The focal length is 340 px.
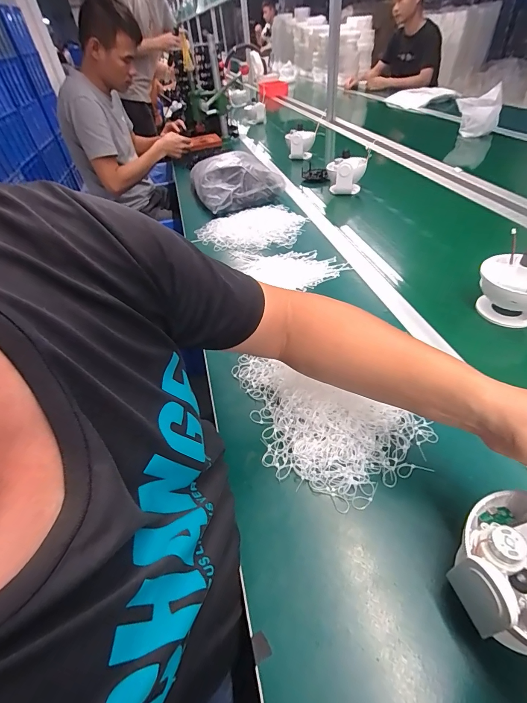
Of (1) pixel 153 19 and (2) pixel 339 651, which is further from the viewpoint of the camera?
(1) pixel 153 19

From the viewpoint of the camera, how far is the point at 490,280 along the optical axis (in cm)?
55.6

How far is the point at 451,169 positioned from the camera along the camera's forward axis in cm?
113.1

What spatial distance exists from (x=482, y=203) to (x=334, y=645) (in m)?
1.099

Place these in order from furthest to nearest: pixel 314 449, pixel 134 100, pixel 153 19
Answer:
pixel 134 100, pixel 153 19, pixel 314 449

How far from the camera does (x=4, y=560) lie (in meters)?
0.153

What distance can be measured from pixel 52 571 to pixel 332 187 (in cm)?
115.8

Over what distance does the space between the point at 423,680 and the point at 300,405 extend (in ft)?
0.902

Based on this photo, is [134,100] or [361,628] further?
[134,100]

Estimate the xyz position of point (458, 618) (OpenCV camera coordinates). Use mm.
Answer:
(177, 242, 306)

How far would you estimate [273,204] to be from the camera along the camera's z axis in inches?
41.28

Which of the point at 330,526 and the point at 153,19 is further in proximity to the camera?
the point at 153,19

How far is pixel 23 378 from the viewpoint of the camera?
178mm

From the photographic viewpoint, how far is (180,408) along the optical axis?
292 millimetres

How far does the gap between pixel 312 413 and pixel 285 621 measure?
21.5cm

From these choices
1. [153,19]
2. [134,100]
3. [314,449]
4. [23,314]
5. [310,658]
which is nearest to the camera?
[23,314]

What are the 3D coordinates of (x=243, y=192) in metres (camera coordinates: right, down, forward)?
(-0.059, -0.472, 1.004)

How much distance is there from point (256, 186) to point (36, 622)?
1.066 m

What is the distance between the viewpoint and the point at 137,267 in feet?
0.802

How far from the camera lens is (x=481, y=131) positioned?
1.388 m

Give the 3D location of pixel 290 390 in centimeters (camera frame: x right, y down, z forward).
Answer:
(3.7, 5.2, 45.7)

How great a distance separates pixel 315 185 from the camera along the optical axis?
45.58 inches

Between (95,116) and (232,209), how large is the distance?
67.5 centimetres
